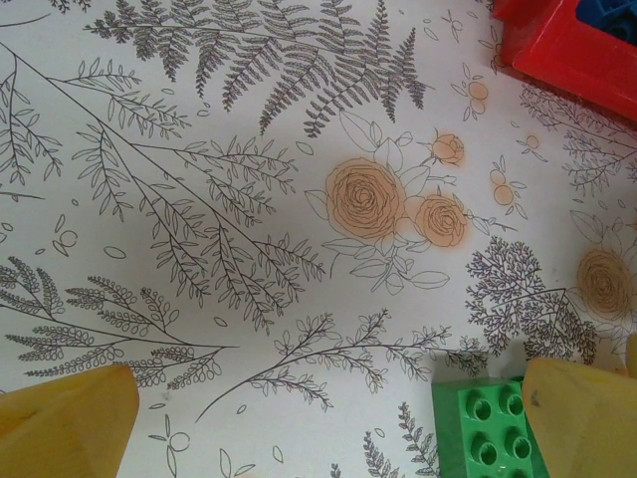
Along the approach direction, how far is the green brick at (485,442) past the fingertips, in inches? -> Approx. 1.2 inches.
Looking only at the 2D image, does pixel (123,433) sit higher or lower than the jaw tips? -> Lower.
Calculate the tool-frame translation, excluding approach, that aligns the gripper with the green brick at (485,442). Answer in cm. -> 6.1 centimeters right / 6.3 centimeters down.
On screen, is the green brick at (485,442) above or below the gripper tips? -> Below.
